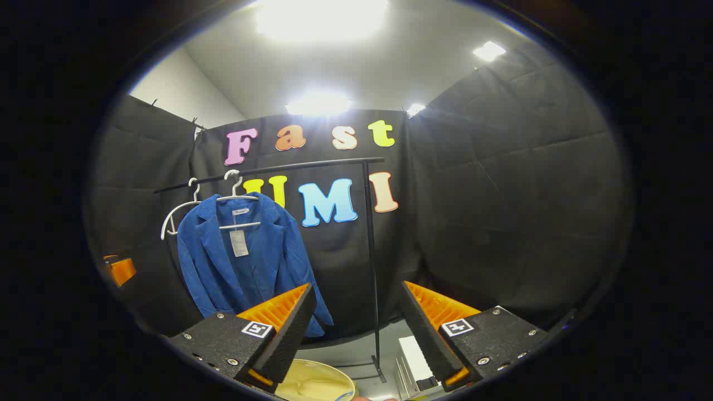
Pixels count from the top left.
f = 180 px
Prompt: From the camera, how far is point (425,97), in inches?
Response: about 103.1 in

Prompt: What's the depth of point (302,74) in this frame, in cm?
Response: about 182.3 cm

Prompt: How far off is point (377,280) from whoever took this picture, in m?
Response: about 1.182 m

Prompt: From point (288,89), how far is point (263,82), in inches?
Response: about 19.8 in

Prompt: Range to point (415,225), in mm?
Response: about 1261 mm

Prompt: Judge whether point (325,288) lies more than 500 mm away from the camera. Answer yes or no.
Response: yes

